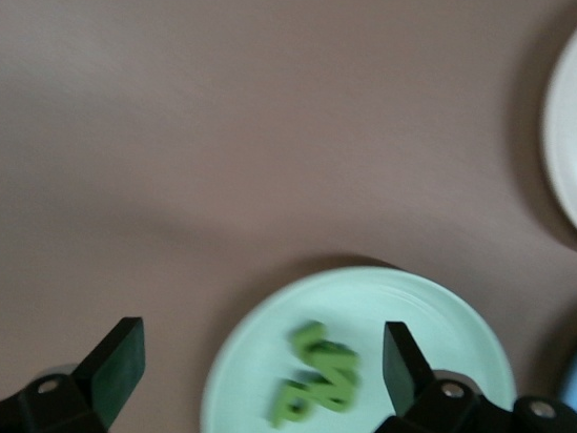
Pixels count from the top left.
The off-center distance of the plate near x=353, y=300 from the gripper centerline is 5 cm to the right.
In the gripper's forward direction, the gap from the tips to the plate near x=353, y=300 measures 10 cm.
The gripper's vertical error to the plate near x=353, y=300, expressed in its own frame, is 2 cm down.
